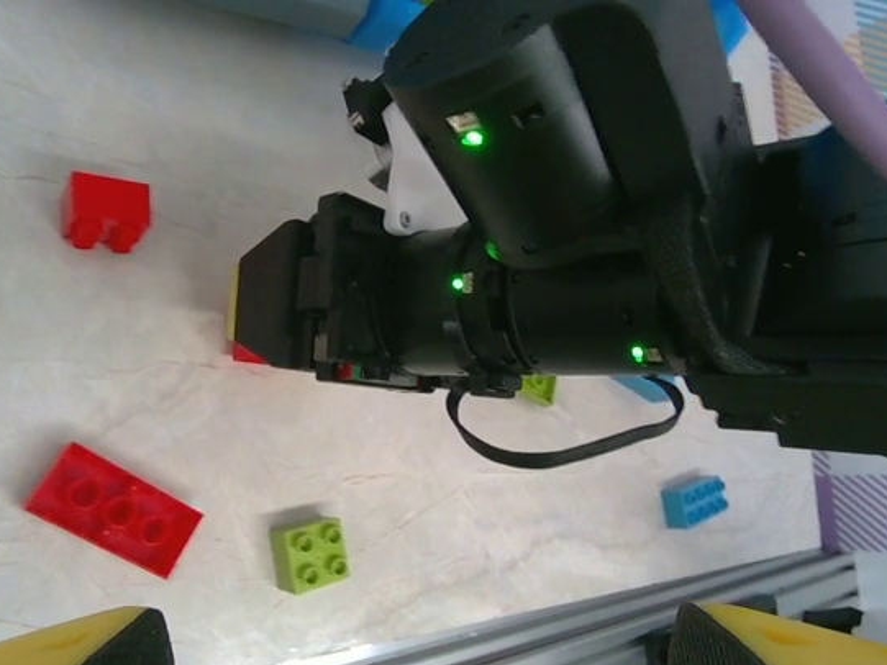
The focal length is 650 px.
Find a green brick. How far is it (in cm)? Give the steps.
Location: (310, 556)
Edge pixels: (274, 563), (345, 550)
Span in the image = sqrt((345 - 274)**2 + (563 - 550)**2) = 72 px
Real span ~ 3.6 cm
Depth = focal length * real span / span in the image = 650 * 3.6 / 72 = 32.5 cm
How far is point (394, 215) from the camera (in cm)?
24.2
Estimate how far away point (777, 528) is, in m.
0.646
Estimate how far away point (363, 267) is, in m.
0.236
